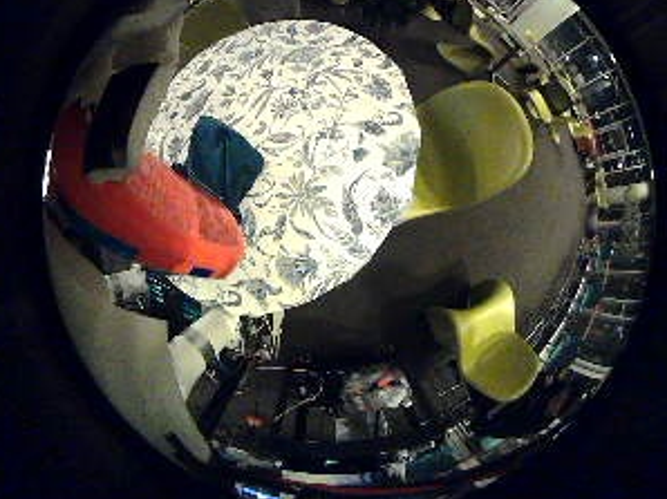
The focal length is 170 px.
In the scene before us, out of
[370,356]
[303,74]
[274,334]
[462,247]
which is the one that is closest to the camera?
[303,74]

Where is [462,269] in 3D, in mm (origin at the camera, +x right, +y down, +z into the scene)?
(1048, 218, 1181)

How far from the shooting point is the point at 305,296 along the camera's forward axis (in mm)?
368

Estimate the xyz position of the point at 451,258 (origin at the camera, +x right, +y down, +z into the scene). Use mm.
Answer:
(918, 110, 1165)

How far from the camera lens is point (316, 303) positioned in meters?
1.21

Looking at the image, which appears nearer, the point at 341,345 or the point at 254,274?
the point at 254,274

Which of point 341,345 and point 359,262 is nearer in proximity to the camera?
point 359,262

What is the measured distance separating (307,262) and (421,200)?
55.7cm

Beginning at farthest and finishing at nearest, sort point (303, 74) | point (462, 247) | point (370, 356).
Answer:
point (370, 356) → point (462, 247) → point (303, 74)

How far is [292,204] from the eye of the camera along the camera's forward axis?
0.34 metres

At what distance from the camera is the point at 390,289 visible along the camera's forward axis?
1197 mm

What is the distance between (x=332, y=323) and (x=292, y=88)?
1330 mm

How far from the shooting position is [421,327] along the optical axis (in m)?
1.25

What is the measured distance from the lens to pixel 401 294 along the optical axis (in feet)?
3.95

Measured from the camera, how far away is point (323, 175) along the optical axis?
324 millimetres

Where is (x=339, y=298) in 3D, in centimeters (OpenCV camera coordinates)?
(3.6, 35.0, 120.2)

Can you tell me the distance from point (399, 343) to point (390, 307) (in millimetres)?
367

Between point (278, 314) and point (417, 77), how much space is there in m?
2.29

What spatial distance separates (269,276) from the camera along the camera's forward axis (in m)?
0.36

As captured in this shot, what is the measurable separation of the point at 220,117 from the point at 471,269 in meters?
1.79

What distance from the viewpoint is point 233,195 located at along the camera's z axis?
28.0 cm

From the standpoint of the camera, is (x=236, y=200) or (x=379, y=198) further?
(x=379, y=198)

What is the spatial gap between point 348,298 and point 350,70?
1.23m
